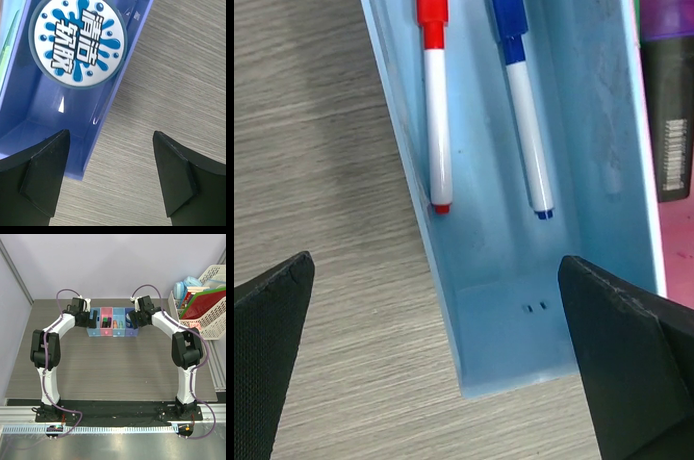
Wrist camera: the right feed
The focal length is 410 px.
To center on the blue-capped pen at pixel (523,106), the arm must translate right.
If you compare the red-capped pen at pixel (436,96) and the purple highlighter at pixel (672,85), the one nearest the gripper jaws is the red-capped pen.
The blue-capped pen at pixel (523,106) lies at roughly 18.2 centimeters from the camera.
